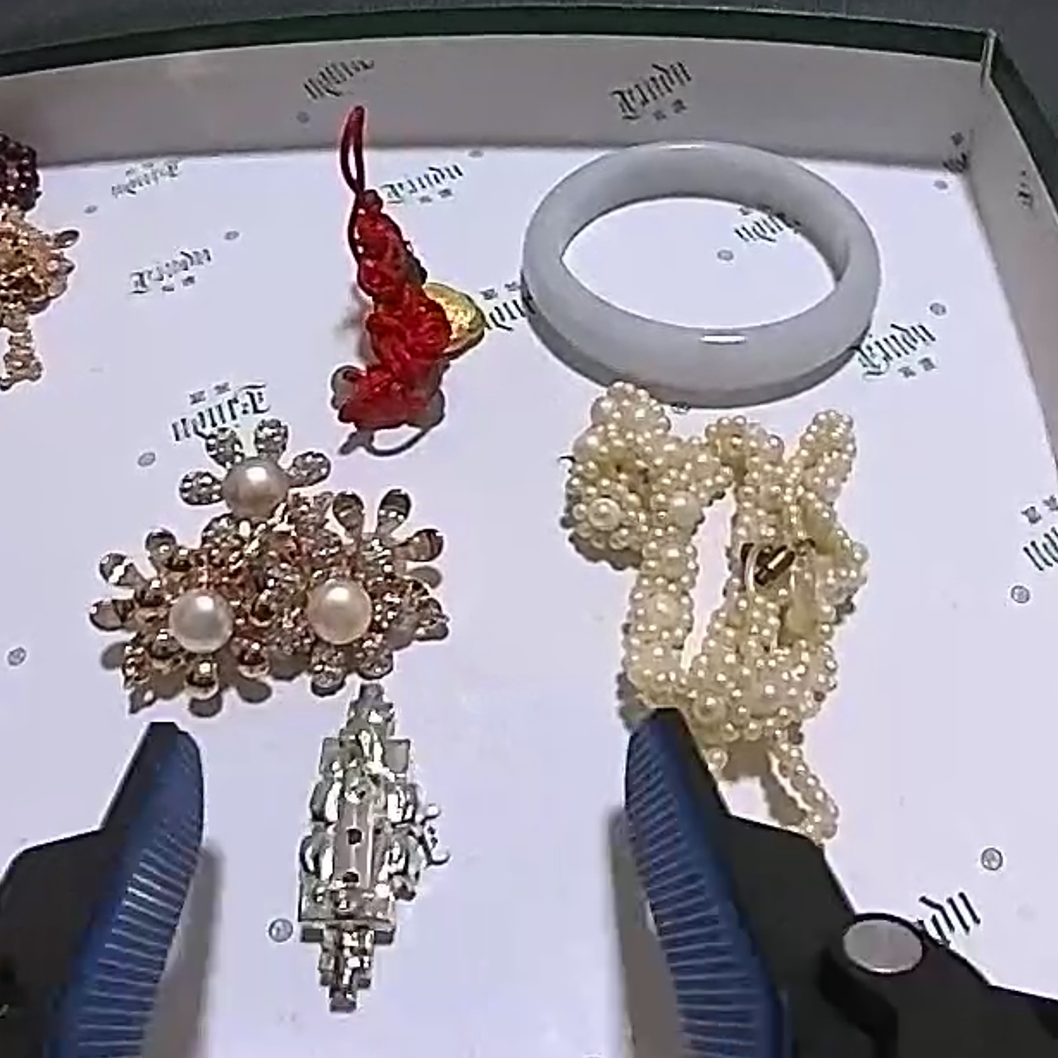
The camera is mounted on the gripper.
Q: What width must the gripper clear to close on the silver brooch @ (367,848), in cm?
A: 1.8 cm.
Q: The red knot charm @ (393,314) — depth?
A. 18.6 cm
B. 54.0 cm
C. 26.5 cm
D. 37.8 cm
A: A
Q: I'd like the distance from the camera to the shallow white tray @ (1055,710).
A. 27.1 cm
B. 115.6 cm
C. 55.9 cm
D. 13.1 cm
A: D
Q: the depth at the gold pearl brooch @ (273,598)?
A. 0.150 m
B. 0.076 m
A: A
